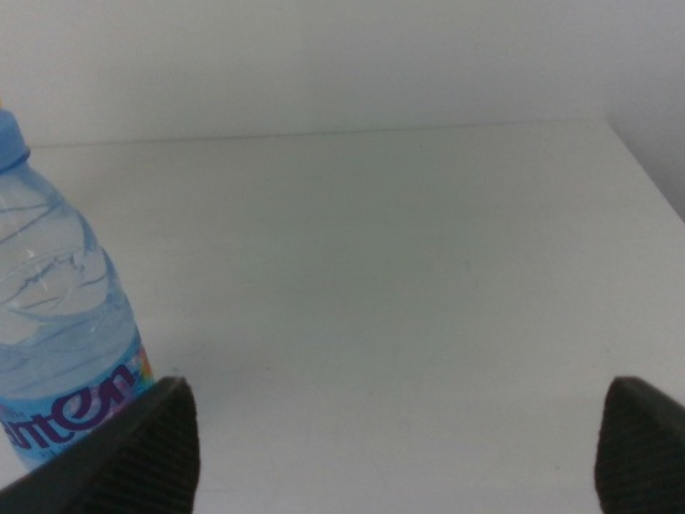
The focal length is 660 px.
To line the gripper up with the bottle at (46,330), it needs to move 0.126 m left.
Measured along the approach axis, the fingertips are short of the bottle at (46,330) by 0.123 m.
